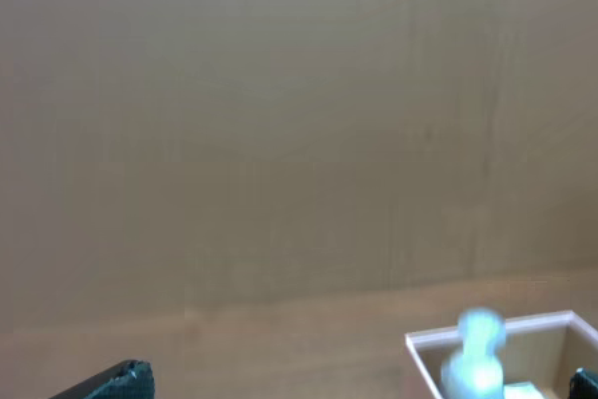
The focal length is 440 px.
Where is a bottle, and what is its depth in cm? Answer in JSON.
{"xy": [472, 372], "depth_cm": 33.0}
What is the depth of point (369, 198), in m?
0.627
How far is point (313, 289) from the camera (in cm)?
66.8
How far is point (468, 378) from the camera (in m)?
0.330
